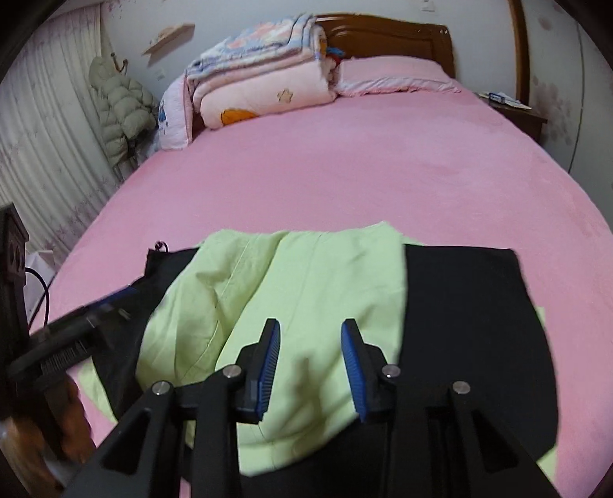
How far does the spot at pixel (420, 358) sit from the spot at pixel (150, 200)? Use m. 0.79 meters
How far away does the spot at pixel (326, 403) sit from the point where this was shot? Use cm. 15 centimeters
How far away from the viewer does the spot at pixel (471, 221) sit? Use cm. 29 centimeters
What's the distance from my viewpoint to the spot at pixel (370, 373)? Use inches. 3 inches
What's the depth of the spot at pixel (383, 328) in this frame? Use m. 0.19 meters
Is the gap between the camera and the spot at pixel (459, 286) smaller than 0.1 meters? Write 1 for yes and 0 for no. 0
